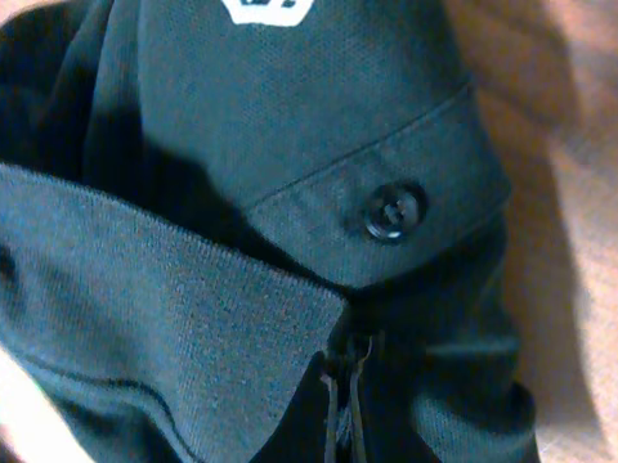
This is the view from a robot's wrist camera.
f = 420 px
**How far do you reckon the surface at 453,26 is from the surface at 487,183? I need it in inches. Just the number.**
1.9

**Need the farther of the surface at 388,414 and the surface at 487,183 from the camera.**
surface at 487,183

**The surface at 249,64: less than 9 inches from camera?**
Yes

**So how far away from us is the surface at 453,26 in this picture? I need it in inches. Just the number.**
4.6

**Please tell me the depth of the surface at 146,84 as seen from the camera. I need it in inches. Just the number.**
5.2

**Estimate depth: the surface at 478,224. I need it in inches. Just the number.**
4.4

